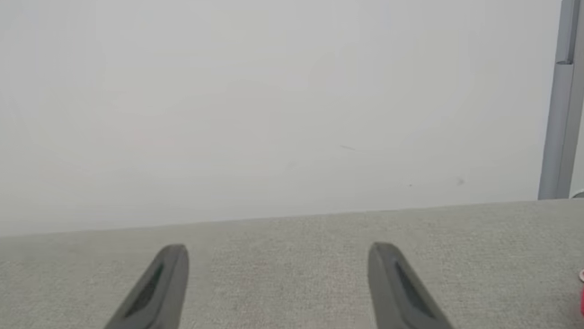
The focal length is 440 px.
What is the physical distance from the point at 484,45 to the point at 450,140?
12.5cm

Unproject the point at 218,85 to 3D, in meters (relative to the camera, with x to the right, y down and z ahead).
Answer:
(-0.098, -0.104, 0.587)

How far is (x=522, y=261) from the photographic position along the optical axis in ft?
1.126

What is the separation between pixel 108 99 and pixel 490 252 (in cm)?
50.3

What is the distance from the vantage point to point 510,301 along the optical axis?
0.302 metres

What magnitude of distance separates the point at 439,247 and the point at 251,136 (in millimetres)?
321

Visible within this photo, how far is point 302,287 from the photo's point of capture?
334mm

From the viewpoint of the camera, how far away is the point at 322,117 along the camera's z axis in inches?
23.53

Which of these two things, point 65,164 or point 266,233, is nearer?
point 266,233

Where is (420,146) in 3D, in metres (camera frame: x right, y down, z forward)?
(0.172, -0.024, 0.606)

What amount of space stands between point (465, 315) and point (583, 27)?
44.8 centimetres

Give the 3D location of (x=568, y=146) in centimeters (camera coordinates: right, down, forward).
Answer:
(37.7, -2.5, 62.3)

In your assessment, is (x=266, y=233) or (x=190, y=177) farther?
(x=190, y=177)

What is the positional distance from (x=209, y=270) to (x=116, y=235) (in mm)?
154

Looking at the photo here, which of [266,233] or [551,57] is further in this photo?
[551,57]

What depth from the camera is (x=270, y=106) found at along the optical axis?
1.951 feet

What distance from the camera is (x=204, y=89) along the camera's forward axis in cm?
59.0

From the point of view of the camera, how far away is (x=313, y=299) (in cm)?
32.1

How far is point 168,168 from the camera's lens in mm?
637

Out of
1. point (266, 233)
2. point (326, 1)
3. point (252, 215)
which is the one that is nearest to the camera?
point (266, 233)

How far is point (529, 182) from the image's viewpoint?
616 millimetres

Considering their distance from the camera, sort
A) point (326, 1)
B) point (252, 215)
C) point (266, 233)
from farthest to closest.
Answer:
point (252, 215)
point (326, 1)
point (266, 233)

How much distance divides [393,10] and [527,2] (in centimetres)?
15.4
